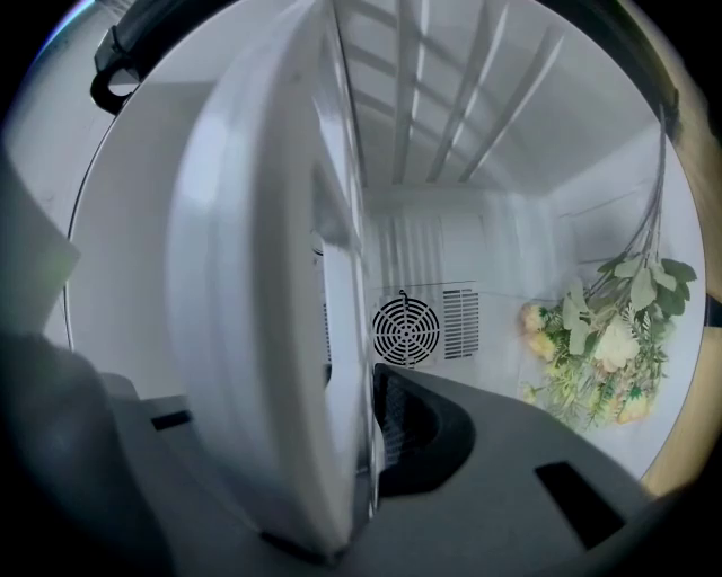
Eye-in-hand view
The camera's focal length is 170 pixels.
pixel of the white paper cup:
Not found
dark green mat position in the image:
Dark green mat not found
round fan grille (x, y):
(407, 328)
